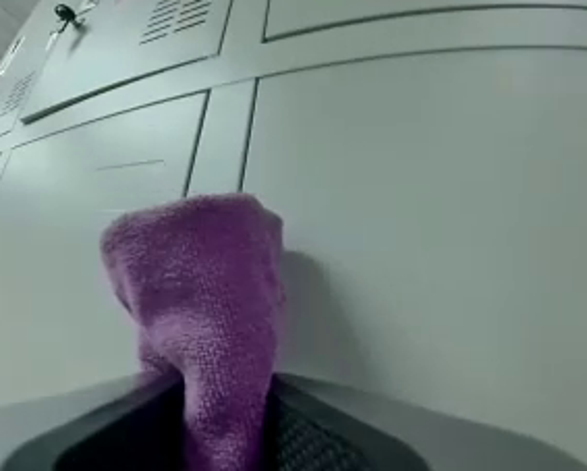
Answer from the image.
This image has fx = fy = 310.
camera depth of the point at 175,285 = 8.4 cm
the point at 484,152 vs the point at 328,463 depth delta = 5.5 cm
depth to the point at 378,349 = 11.3 cm
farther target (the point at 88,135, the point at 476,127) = the point at 88,135
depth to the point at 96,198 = 17.9 cm
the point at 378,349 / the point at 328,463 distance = 5.2 cm
